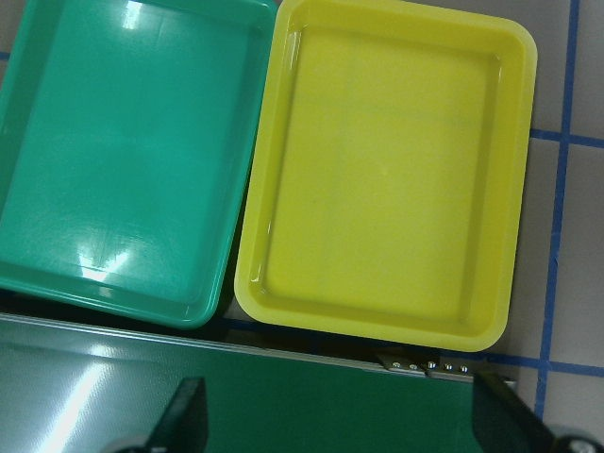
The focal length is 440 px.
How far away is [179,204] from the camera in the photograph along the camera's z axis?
0.443m

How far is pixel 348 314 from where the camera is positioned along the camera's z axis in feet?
1.396

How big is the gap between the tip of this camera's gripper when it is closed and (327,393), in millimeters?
226

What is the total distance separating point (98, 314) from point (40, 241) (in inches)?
3.70

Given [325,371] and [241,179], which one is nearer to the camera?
[325,371]

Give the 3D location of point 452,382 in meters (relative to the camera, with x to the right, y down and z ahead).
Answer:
(0.126, 0.133, 0.373)

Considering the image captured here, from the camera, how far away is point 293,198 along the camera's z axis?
44.7 centimetres

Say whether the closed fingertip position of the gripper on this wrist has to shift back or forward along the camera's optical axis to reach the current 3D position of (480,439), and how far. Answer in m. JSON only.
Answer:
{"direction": "back", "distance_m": 0.021}

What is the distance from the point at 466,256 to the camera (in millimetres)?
450

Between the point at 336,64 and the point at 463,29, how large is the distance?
0.133 meters

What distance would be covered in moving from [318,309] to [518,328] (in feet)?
0.682

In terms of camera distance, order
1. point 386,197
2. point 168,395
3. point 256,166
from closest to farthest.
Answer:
1. point 168,395
2. point 256,166
3. point 386,197

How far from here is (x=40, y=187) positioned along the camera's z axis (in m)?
0.439

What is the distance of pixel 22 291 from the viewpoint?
0.410 metres

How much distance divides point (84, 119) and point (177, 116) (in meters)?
0.094

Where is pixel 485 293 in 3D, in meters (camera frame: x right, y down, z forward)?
(0.179, 0.067, 0.433)

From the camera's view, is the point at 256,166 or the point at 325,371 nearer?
the point at 325,371

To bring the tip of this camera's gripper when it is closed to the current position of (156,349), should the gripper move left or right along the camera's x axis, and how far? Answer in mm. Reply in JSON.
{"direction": "left", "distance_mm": 136}

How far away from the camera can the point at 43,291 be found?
16.14 inches

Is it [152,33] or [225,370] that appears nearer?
[225,370]

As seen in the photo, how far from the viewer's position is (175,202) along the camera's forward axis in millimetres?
443

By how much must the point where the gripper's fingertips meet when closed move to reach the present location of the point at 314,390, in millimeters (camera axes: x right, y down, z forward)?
(-3, 80, 210)

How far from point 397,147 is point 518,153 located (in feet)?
0.383

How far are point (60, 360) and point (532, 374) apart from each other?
1.462 feet

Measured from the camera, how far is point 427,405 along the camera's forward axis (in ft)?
1.217

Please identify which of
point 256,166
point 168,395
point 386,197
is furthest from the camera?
point 386,197

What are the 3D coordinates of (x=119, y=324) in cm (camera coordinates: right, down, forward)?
(-18.2, 9.7, 43.3)
